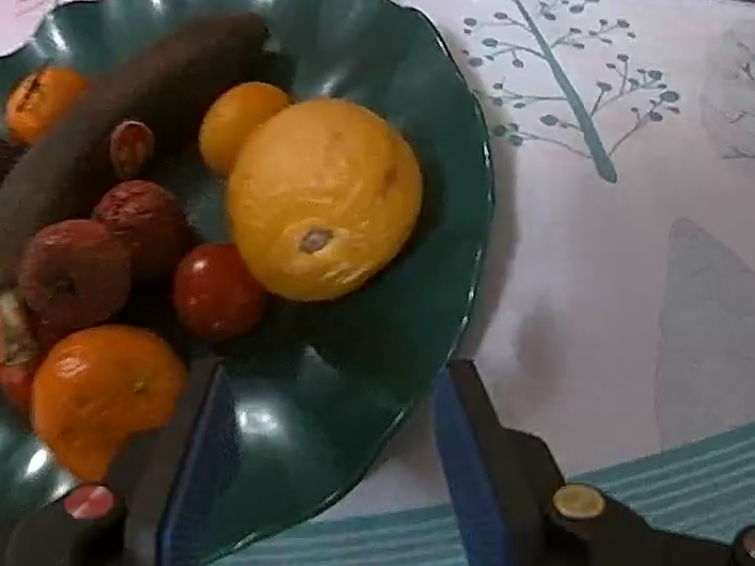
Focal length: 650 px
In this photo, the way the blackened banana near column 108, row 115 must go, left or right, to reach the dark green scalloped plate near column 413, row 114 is right.
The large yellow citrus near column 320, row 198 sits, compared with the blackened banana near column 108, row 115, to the right in the photo.
